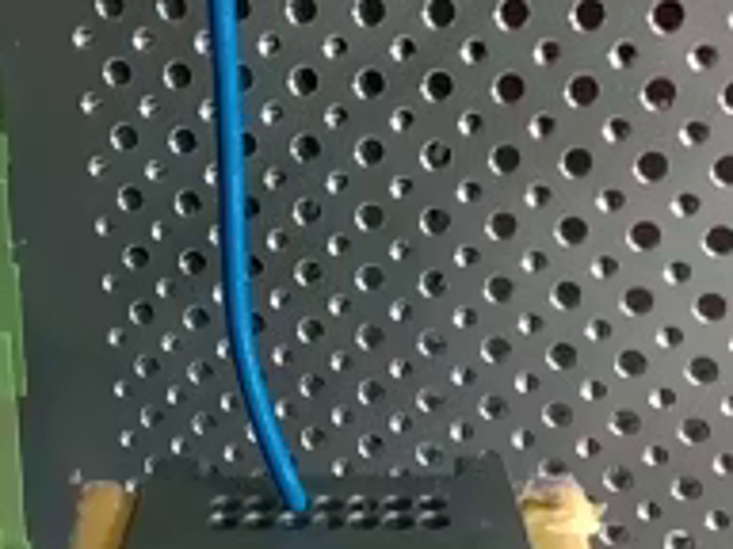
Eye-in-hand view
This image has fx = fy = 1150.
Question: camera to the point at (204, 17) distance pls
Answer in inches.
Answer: about 13.2 inches

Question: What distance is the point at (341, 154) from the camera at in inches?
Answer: about 13.5 inches

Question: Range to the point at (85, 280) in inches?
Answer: about 15.2 inches

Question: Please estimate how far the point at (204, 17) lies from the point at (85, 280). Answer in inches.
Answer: about 4.0 inches

